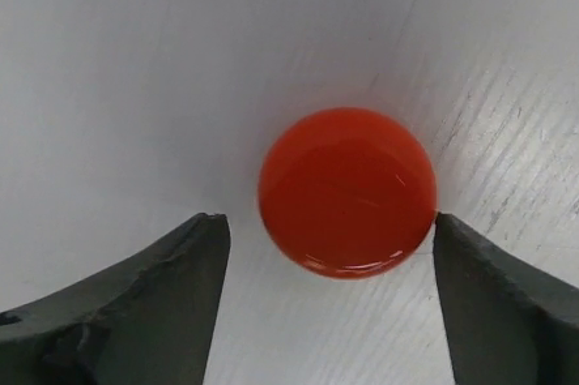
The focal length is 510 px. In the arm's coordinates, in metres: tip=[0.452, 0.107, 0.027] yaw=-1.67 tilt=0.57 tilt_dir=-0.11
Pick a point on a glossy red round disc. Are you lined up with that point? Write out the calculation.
Glossy red round disc: at (348, 188)
Spot straight below the gripper: (327, 223)
Gap right in the picture ~ 0.005 m
Gap up in the picture ~ 0.017 m
Picture right, in the arm's axes = (cos(yaw), sin(yaw)) = (cos(-1.67), sin(-1.67)) = (-0.099, -0.995)
Picture up, in the arm's axes = (-sin(yaw), cos(yaw)) = (0.995, -0.099)
Move = gap right * picture right + gap up * picture up = 0.005 * (-0.099, -0.995) + 0.017 * (0.995, -0.099) = (0.016, -0.007) m
New position = tip + move = (0.452, 0.107) + (0.016, -0.007) = (0.468, 0.100) m
Length of the move = sqrt(0.016**2 + (-0.007)**2) = 0.017 m
Lined up (within 0.02 m)? 0.017 < 0.02, so yes
